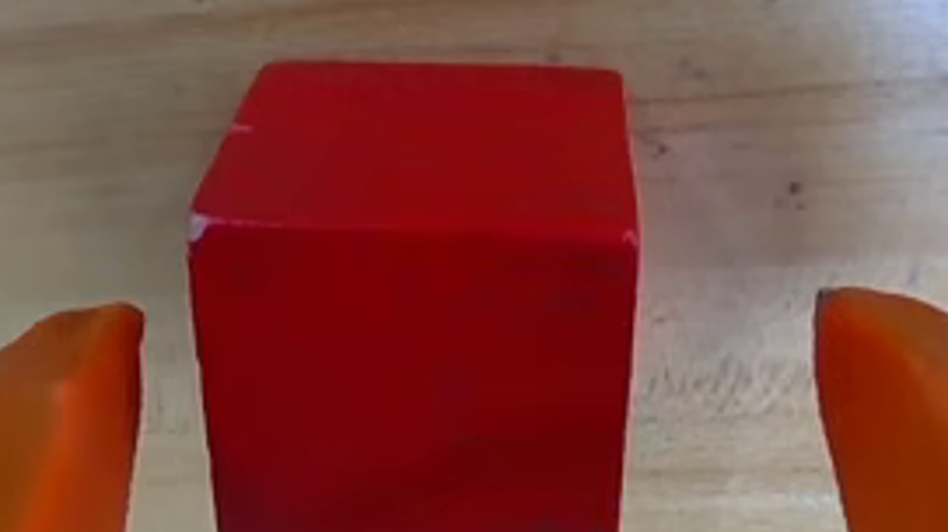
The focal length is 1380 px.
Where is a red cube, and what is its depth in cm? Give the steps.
Location: (411, 232)
Endpoints: (195, 315), (632, 325)
Size in pixels = sqrt((632 - 195)^2 + (325 - 315)^2) = 437 px
Actual size ≈ 3.7 cm
Distance = focal length * actual size / size in pixels = 1380 * 3.7 / 437 = 11.7 cm
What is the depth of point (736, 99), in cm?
15.3
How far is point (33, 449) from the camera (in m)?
0.112
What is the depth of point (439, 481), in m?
0.126
